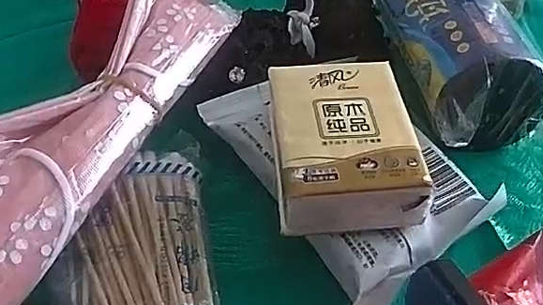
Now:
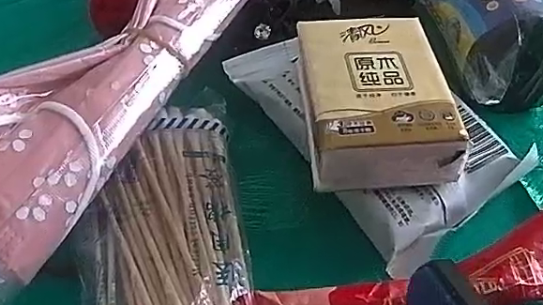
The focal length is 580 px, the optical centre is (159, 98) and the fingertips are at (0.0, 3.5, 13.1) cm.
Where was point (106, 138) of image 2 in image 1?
[80, 184]
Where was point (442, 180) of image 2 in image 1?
[407, 223]
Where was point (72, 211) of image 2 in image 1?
[48, 254]
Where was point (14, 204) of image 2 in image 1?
out of view
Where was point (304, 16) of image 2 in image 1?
[277, 60]
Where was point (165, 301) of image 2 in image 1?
out of view
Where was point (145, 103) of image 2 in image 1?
[118, 150]
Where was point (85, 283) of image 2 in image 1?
out of view
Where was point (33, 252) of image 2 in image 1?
[10, 294]
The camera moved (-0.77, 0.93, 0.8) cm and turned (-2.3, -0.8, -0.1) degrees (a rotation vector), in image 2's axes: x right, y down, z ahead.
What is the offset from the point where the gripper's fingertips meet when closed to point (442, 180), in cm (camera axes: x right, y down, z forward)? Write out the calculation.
Same point in image 1: (407, 223)
Lens distortion: too large to triangulate
Depth ≈ 19.3 cm
Right of the camera ≈ 10.3 cm
Down from the camera ≈ 3.0 cm
From the fingertips = (right, down, depth) - fingertips = (10.3, 3.0, 19.3) - (0.0, 3.5, 13.1) = (10.3, -0.5, 6.2) cm
If I closed now, would that point be between the fingertips? no
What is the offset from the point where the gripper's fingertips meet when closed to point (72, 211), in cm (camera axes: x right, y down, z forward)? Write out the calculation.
Same point in image 1: (48, 254)
Lens distortion: too large to triangulate
Depth ≈ 19.7 cm
Right of the camera = (x - centre x) * depth / focal length = (72 - 159) * 19.7 / 580 = -3.0 cm
Down from the camera = (y - centre y) * depth / focal length = (211 - 98) * 19.7 / 580 = 3.8 cm
From the fingertips = (right, down, depth) - fingertips = (-3.0, 3.8, 19.7) - (0.0, 3.5, 13.1) = (-3.0, 0.3, 6.6) cm
If I closed now, would that point be between the fingertips? no
